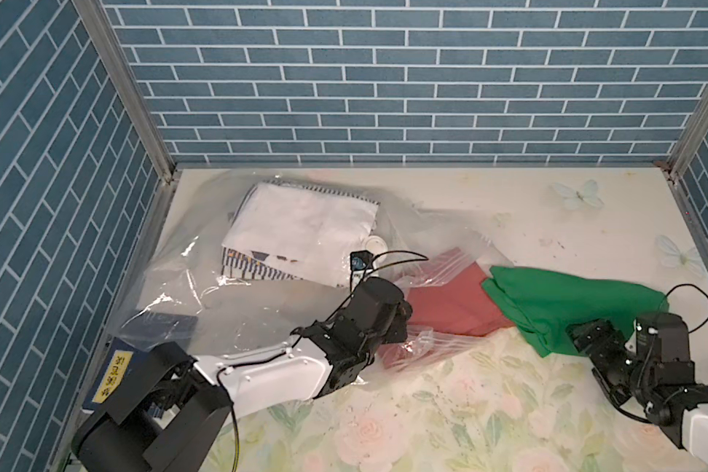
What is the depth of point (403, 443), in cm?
84.7
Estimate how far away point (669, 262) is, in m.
1.08
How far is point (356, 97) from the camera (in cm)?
112.0
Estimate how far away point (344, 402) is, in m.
0.89
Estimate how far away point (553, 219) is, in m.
1.15
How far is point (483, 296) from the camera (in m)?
0.98
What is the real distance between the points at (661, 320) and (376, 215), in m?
0.55
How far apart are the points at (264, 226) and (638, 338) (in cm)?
66.4
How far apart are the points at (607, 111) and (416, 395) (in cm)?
72.1
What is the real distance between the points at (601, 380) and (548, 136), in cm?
58.3
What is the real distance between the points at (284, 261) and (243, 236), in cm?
9.6
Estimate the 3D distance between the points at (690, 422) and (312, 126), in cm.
88.7
